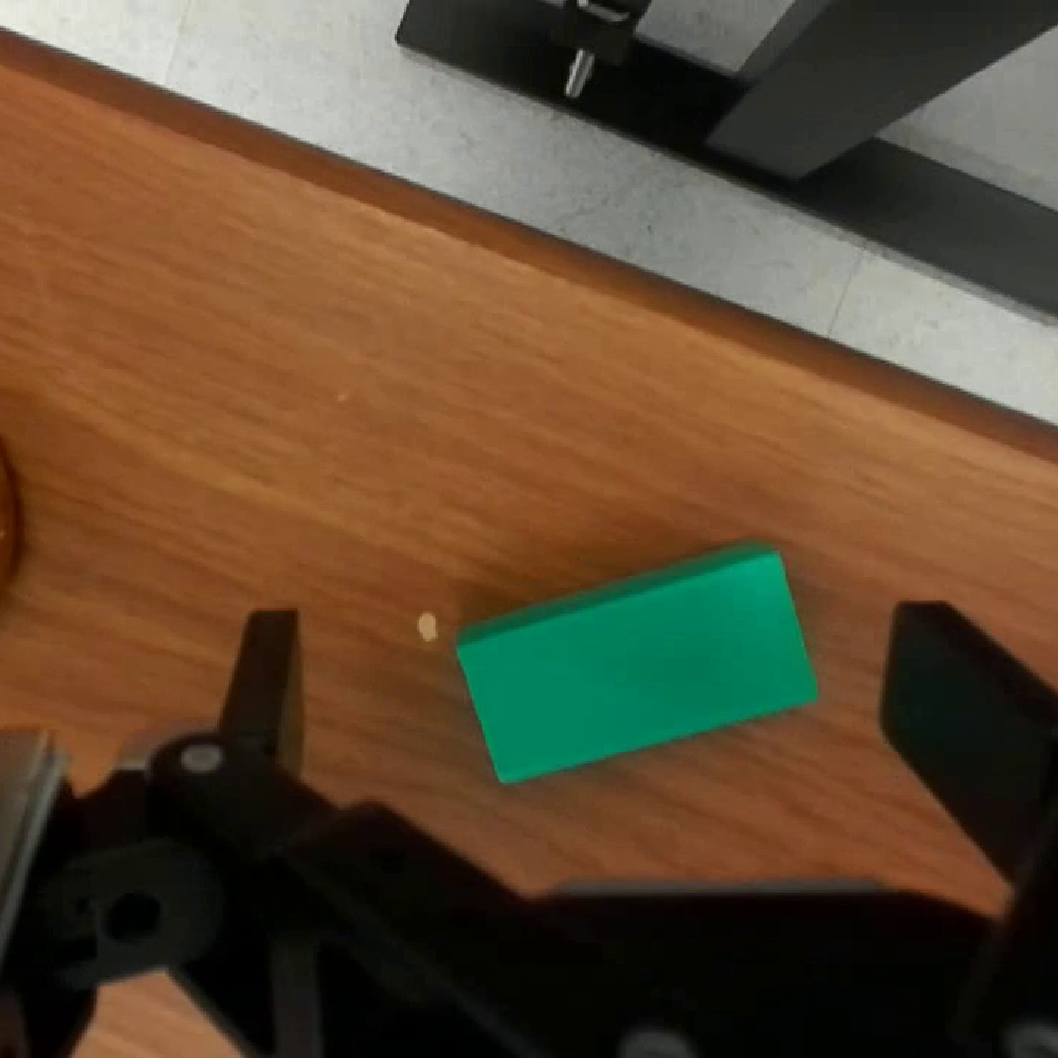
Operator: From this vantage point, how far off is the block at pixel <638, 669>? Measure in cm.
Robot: 19.4 centimetres
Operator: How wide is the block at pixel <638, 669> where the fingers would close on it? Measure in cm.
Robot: 3.0 centimetres
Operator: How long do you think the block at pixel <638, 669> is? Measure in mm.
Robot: 60 millimetres
